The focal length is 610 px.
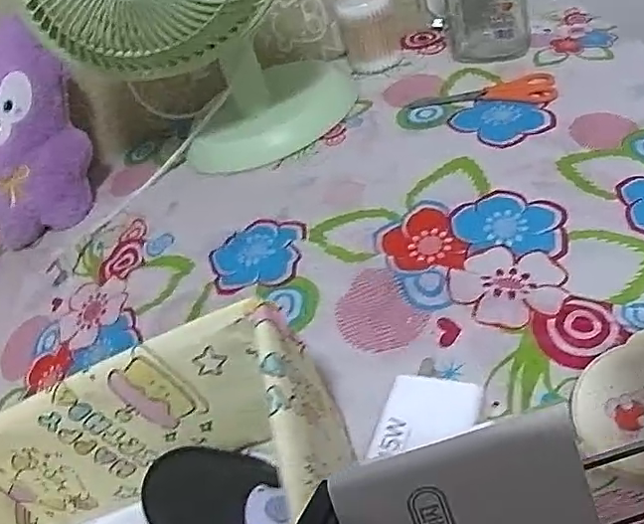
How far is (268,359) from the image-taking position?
224 millimetres

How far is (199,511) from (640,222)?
0.976 feet

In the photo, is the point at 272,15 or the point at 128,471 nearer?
the point at 128,471

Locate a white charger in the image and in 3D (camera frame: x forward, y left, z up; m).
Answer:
[423,413], at (0.267, -0.045, -0.068)

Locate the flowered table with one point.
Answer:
[503, 159]

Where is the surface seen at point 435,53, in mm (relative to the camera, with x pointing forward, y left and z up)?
(597, -106, 215)

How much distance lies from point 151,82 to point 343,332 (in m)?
0.425

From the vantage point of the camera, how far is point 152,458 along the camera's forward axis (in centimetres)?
28.4

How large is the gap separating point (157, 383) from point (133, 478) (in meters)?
0.065

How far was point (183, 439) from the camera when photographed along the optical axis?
28.0cm

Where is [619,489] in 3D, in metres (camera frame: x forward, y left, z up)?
(0.229, -0.126, -0.100)

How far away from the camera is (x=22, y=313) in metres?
0.509

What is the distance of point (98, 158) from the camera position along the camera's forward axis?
671 mm

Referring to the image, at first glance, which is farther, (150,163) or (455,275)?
(150,163)

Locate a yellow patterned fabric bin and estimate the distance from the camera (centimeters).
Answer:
[125,418], 26.8 centimeters

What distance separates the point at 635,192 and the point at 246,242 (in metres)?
0.272

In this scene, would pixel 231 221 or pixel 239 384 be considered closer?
pixel 239 384

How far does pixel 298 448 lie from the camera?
0.196 metres

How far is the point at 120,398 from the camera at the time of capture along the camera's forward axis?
26.2cm

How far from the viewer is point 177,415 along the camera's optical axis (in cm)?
27.2
